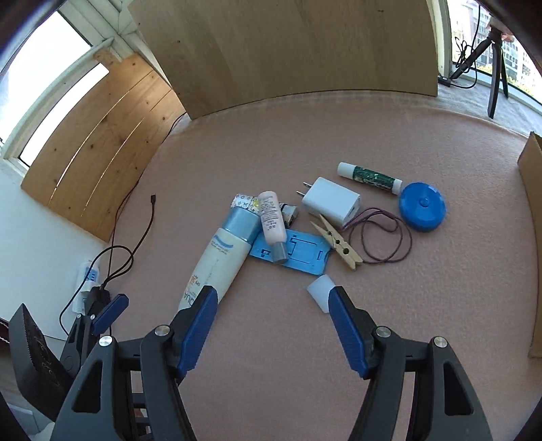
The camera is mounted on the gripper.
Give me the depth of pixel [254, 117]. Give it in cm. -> Roughly 33.8cm.
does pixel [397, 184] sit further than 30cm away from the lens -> No.
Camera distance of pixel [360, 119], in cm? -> Roughly 24.5cm.
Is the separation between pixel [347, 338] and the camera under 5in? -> Yes.
